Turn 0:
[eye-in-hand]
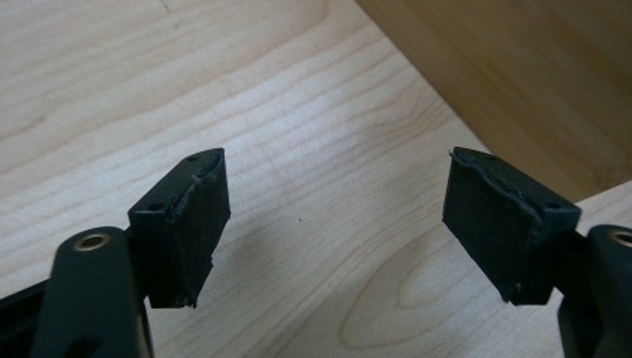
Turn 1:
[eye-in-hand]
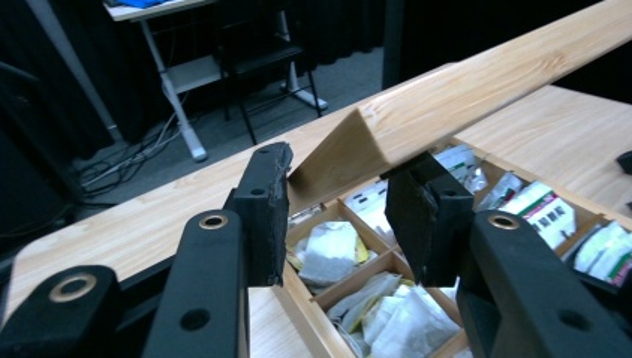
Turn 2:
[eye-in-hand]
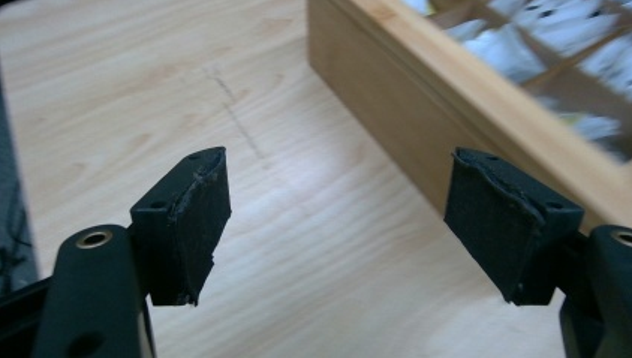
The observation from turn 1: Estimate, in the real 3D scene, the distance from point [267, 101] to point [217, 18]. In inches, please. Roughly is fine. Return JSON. {"result_in": 30}
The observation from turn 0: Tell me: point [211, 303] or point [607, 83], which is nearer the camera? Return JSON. {"result": "point [607, 83]"}
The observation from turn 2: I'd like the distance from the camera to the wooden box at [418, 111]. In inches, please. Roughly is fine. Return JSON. {"result_in": 7}
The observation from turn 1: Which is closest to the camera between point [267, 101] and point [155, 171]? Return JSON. {"result": "point [155, 171]"}
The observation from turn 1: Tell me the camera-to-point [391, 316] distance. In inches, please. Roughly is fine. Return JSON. {"result_in": 8}
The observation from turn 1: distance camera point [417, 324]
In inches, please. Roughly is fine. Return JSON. {"result_in": 8}
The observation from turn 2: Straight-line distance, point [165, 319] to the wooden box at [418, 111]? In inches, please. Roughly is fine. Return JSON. {"result_in": 7}
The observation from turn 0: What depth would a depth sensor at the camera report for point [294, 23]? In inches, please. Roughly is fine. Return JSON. {"result_in": 6}
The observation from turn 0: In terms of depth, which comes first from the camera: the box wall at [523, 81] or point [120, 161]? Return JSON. {"result": "box wall at [523, 81]"}
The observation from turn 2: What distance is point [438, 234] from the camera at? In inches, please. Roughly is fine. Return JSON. {"result_in": 8}
